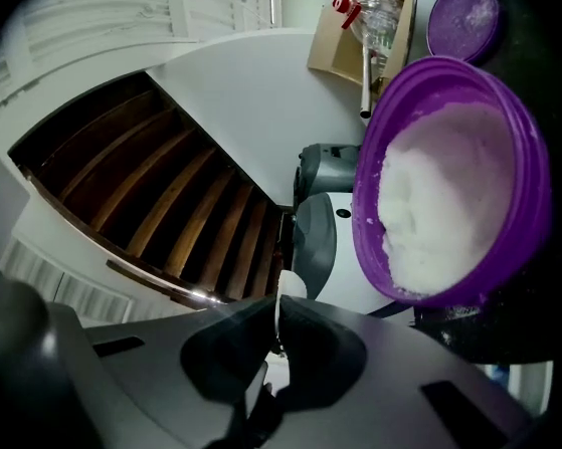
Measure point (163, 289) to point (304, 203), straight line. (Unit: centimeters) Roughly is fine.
134 cm.
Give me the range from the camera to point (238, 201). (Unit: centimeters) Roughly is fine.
149 cm.
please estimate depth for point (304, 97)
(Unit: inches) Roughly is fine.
38 in.
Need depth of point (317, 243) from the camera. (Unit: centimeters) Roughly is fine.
44 cm.
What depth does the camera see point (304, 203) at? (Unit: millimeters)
596 mm.
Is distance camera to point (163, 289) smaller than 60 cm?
Nope.
